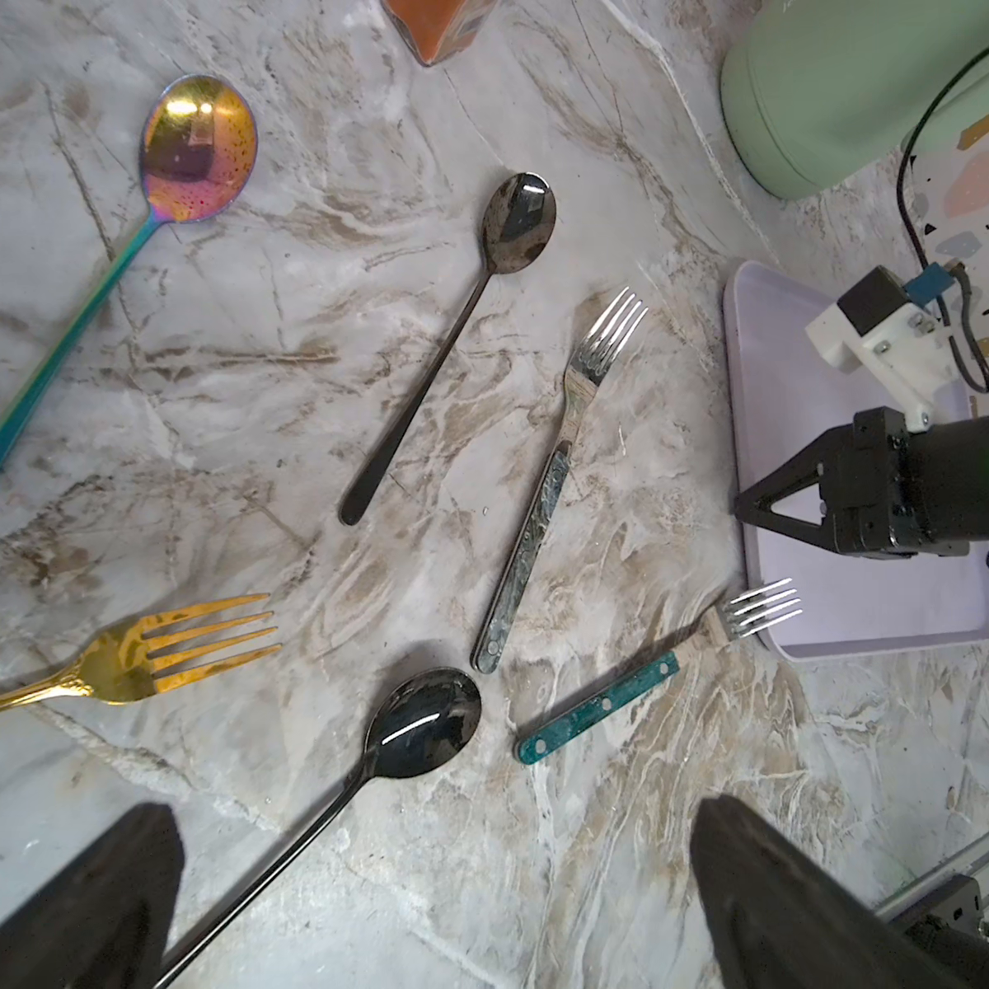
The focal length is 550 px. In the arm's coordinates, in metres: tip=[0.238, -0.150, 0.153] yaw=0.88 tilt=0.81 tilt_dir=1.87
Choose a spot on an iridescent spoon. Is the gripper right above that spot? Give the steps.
Iridescent spoon: at (199, 135)
Spot straight below the gripper: (258, 715)
Offset right in the image ≈ -0.039 m
Offset up in the image ≈ 0.207 m
Image right, in the arm's axes = (cos(yaw), sin(yaw)) = (cos(0.88), sin(0.88)) = (0.637, 0.771)
Image up, in the arm's axes = (-sin(yaw), cos(yaw)) = (-0.771, 0.637)
Move = offset right * image right + offset up * image up = -0.039 * (0.637, 0.771) + 0.207 * (-0.771, 0.637) = (-0.184, 0.102) m
New position = tip + move = (0.238, -0.150) + (-0.184, 0.102) = (0.054, -0.048) m
Length of the move = sqrt((-0.184)^2 + 0.102^2) = 0.210 m
Lined up (within 0.02 m)? 0.210 >= 0.02, so no
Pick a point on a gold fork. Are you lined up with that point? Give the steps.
Gold fork: at (123, 667)
Spot straight below the gripper: (258, 715)
Offset right in the image ≈ -0.048 m
Offset up in the image ≈ 0.019 m
Image right, in the arm's axes = (cos(yaw), sin(yaw)) = (cos(0.88), sin(0.88)) = (0.637, 0.771)
Image up, in the arm's axes = (-sin(yaw), cos(yaw)) = (-0.771, 0.637)
Move = offset right * image right + offset up * image up = -0.048 * (0.637, 0.771) + 0.019 * (-0.771, 0.637) = (-0.045, -0.025) m
New position = tip + move = (0.238, -0.150) + (-0.045, -0.025) = (0.193, -0.175) m
Length of the move = sqrt((-0.045)^2 + (-0.025)^2) = 0.051 m
Lined up (within 0.02 m)? 0.051 >= 0.02, so no
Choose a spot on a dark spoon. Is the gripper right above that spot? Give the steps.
Dark spoon: at (518, 217)
Spot straight below the gripper: (258, 715)
Offset right in the image ≈ 0.116 m
Offset up in the image ≈ 0.231 m
Image right, in the arm's axes = (cos(yaw), sin(yaw)) = (cos(0.88), sin(0.88)) = (0.637, 0.771)
Image up, in the arm's axes = (-sin(yaw), cos(yaw)) = (-0.771, 0.637)
Move = offset right * image right + offset up * image up = 0.116 * (0.637, 0.771) + 0.231 * (-0.771, 0.637) = (-0.104, 0.237) m
New position = tip + move = (0.238, -0.150) + (-0.104, 0.237) = (0.134, 0.087) m
Length of the move = sqrt((-0.104)^2 + 0.237^2) = 0.259 m
Lined up (within 0.02 m)? 0.259 >= 0.02, so no
